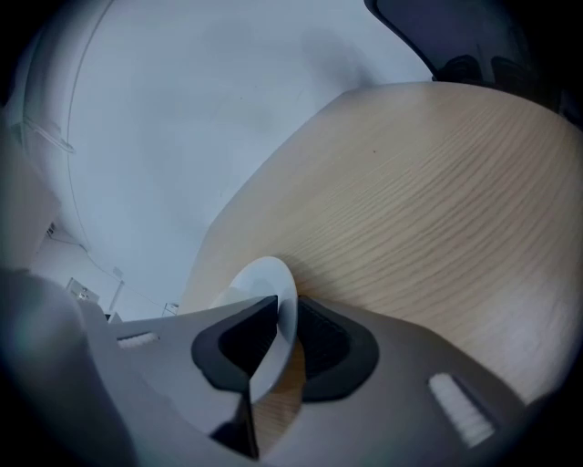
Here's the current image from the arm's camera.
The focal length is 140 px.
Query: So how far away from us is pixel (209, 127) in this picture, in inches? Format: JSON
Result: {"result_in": 15.5}
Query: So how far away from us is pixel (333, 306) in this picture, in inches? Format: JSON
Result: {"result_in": 3.3}
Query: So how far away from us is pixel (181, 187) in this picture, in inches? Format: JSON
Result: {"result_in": 21.3}
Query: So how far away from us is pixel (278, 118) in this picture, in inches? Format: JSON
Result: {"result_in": 15.8}
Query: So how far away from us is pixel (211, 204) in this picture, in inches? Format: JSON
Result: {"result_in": 24.2}
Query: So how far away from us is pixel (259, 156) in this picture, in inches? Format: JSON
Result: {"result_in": 19.3}
